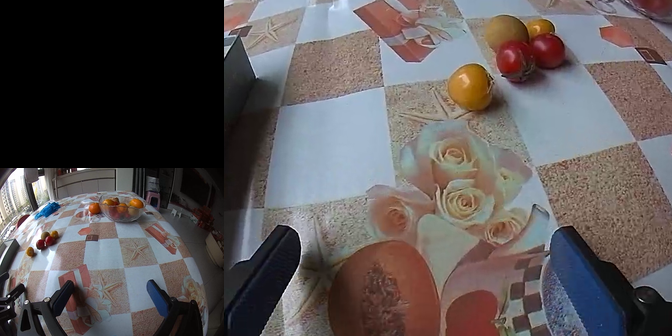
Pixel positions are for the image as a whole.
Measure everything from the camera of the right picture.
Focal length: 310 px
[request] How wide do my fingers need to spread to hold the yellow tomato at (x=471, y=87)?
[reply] 0.9 inches, roughly.
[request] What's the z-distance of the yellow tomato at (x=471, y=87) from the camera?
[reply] Roughly 5.8 inches.
